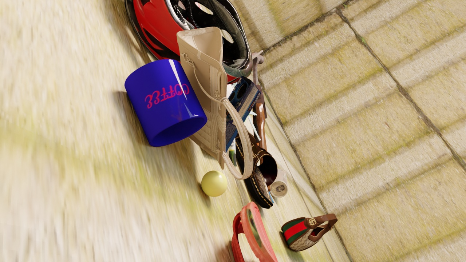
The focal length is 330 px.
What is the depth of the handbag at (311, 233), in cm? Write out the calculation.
Edges: (284, 237), (337, 219)
Actual span parallel to the image plane ≈ 14.3 cm
Span in pixels = √((337 - 284)² + (237 - 219)²) = 56 px
Distance from the camera = focal length · actual span / span in pixels = 330 · 14.3 / 56 = 84.3 cm
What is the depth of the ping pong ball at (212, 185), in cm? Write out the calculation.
Edges: (200, 183), (227, 183)
Actual span parallel to the image plane ≈ 4.1 cm
Span in pixels = 227 - 200 = 27 px
Distance from the camera = focal length · actual span / span in pixels = 330 · 4.1 / 27 = 50.1 cm
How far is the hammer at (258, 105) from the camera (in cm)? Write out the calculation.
Edges: (258, 52), (261, 147)
Actual span parallel to the image plane ≈ 31.9 cm
Span in pixels = √((261 - 258)² + (147 - 52)²) = 95 px
Distance from the camera = focal length · actual span / span in pixels = 330 · 31.9 / 95 = 110.8 cm
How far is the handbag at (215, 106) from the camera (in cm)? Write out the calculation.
Edges: (196, 29), (236, 178)
Actual span parallel to the image plane ≈ 21.1 cm
Span in pixels = √((236 - 196)² + (178 - 29)²) = 154 px
Distance from the camera = focal length · actual span / span in pixels = 330 · 21.1 / 154 = 45.2 cm
